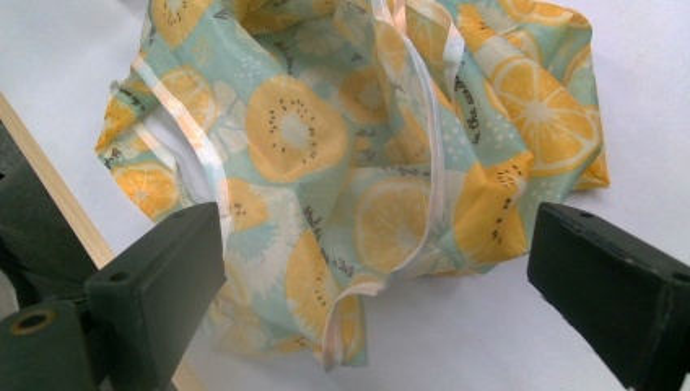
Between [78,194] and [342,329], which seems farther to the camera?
[78,194]

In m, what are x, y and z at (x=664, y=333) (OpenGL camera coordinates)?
(0.056, -0.024, -0.061)

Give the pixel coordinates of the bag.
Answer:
[358, 163]

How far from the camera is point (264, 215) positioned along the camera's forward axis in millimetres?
137

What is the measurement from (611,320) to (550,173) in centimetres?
10.4

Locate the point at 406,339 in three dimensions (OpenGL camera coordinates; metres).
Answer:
(0.035, -0.083, -0.203)

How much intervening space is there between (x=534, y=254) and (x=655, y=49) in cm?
22.9

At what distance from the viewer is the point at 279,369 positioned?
208 mm

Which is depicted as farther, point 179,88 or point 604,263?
point 179,88

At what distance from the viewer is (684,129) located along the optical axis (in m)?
0.212

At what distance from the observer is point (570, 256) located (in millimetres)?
81

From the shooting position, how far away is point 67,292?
1.171 feet

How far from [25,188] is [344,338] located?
1.435 ft

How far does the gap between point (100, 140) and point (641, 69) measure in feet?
1.206

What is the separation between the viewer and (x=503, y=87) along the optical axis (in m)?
0.169

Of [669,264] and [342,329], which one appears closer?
[669,264]

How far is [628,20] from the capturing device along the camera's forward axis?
0.236 metres

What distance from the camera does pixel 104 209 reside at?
0.824 ft
